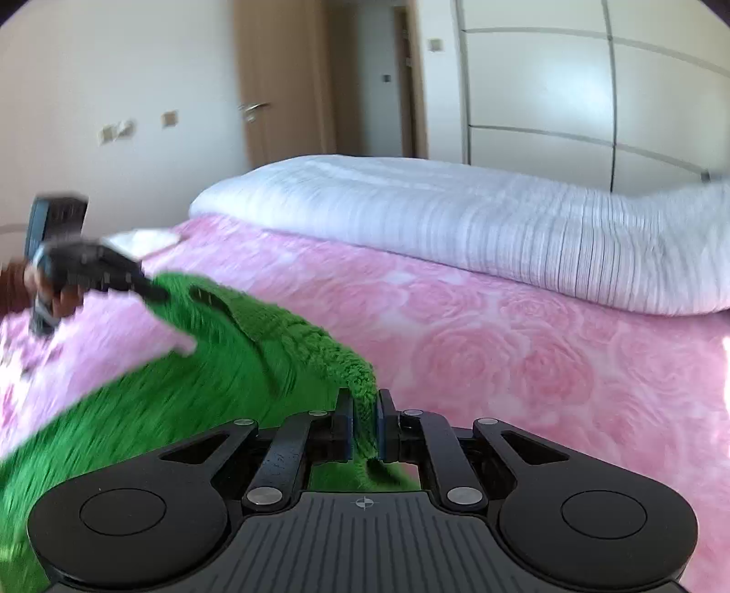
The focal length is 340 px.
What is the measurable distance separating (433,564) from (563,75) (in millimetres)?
1795

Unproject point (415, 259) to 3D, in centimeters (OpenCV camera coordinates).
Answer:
(8.9, -9.9, 57.8)

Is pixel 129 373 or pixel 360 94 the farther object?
pixel 360 94

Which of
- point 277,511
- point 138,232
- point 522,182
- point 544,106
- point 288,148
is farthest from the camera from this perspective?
point 288,148

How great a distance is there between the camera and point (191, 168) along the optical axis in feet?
5.260

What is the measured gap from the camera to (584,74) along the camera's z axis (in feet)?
3.332

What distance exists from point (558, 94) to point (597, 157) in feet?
1.169

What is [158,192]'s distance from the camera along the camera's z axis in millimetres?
1512

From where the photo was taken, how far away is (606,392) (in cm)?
27.6

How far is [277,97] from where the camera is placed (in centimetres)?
164.3

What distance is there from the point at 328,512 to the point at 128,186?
193.2cm

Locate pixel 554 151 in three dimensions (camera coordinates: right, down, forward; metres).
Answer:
(0.939, -0.814, 1.342)

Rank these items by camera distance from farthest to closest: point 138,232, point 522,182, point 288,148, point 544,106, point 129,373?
point 288,148 → point 544,106 → point 138,232 → point 522,182 → point 129,373

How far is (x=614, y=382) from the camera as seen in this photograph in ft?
0.931

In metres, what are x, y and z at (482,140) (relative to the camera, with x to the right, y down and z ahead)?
(0.609, -0.904, 1.499)

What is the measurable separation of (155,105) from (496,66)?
173.9 cm

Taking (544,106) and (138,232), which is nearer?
(138,232)

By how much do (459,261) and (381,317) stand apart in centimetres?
18.4

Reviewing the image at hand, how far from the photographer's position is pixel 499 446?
0.073m

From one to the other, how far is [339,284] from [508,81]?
1.473 metres

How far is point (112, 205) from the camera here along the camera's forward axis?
4.383 feet

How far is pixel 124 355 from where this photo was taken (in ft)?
1.308

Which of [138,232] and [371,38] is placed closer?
[138,232]
